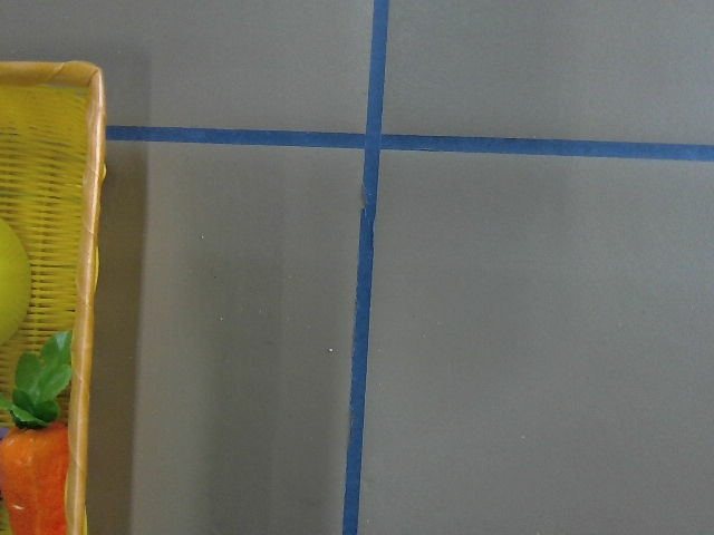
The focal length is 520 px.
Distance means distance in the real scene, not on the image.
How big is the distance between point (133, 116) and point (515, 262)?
27.8 cm

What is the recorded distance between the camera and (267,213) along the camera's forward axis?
349mm

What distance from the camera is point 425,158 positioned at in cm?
34.1

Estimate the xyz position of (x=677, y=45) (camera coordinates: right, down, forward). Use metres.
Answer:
(0.203, -0.141, 0.327)

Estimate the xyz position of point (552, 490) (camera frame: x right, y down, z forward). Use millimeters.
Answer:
(126, 147, 335)

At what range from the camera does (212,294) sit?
351mm

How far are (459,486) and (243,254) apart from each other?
211mm

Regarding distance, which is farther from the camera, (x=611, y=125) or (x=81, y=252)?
(x=611, y=125)

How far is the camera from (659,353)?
1.080 ft

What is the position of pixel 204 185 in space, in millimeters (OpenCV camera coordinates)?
(-105, -55, 352)

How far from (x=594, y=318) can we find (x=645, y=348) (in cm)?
3.7

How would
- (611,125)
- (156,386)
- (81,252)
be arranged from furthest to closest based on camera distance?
(156,386) > (611,125) > (81,252)

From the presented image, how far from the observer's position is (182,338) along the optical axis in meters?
0.353

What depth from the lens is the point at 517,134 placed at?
0.336 m

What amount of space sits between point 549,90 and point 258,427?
0.967 ft

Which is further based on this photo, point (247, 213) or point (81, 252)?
point (247, 213)

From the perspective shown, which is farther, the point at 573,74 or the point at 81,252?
the point at 573,74

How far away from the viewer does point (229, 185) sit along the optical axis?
35.1 centimetres

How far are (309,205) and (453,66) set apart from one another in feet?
0.433

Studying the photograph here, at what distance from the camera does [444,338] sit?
0.340 meters

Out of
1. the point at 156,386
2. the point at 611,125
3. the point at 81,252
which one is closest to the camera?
the point at 81,252

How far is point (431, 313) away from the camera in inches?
13.44

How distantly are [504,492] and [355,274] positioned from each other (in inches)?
6.82
